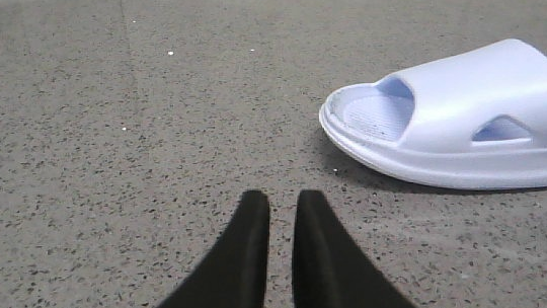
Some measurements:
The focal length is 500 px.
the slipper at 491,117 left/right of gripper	Right.
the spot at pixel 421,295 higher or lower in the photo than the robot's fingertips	Lower.
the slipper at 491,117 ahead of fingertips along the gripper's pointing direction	0.133 m.
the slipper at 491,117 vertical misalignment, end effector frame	0.033 m down.
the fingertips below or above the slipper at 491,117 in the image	Below.
